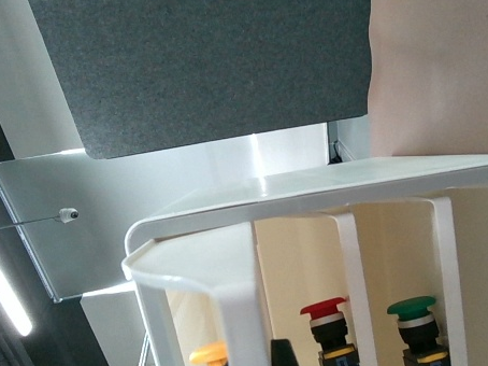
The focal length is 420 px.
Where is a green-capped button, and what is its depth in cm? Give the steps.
Location: (413, 308)
Edge pixels: (390, 314), (434, 303)
Span in pixels = sqrt((434 - 390)^2 + (314 - 303)^2) = 45 px
Real span ≈ 3.4 cm
Distance from the camera = focal length * real span / span in pixels = 420 * 3.4 / 45 = 31.7 cm
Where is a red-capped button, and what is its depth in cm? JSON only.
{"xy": [325, 308], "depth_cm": 33.8}
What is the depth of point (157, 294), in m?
0.259
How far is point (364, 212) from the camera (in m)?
0.312
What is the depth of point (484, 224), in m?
0.315
